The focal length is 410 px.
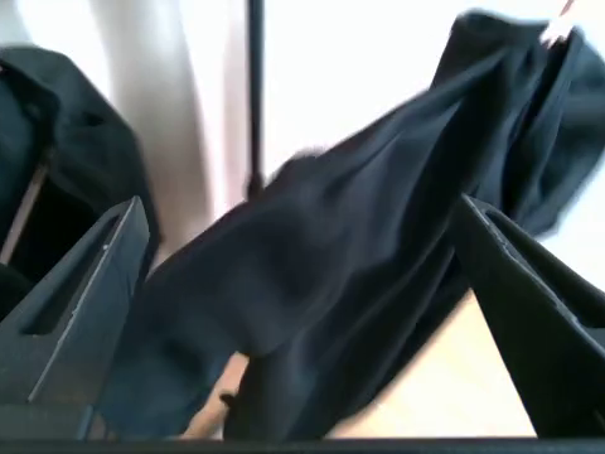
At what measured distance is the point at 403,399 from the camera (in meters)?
1.287

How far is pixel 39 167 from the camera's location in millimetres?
400

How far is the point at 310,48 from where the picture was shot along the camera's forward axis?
0.776 metres

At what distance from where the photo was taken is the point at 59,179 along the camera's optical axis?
38.8 centimetres

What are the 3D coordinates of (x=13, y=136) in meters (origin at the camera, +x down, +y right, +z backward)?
(-0.089, -0.285, -0.379)

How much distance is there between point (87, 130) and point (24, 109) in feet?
0.208

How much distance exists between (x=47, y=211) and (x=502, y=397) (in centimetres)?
138.9

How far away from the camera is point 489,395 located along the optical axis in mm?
1323

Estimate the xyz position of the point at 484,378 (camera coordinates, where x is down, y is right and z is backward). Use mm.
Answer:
(488, 581, -1353)

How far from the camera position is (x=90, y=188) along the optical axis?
0.430 metres

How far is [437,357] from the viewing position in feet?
4.537

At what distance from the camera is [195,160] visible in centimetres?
79.9

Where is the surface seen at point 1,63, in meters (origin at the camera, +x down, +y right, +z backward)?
(-0.158, -0.290, -0.370)

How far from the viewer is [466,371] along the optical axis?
136.6cm

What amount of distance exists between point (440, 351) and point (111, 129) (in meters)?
1.268

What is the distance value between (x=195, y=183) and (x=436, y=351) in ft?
3.287
